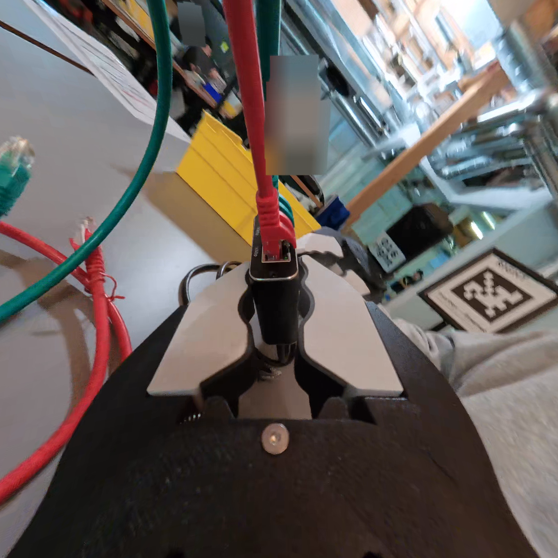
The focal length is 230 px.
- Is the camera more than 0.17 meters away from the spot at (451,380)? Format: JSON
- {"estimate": true}
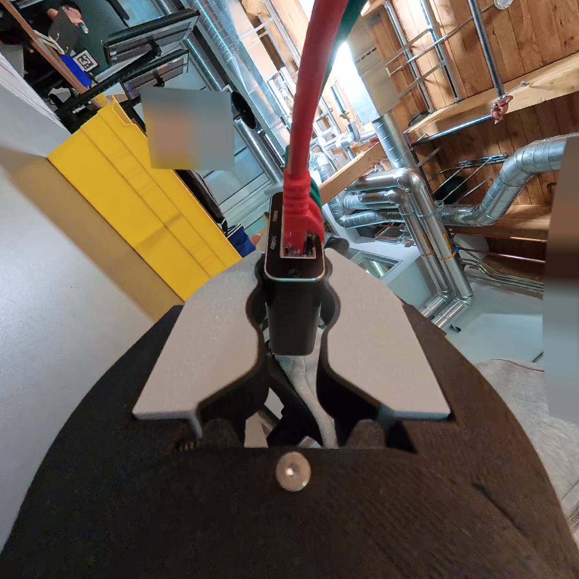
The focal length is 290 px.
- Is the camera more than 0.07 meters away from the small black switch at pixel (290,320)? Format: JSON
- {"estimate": true}
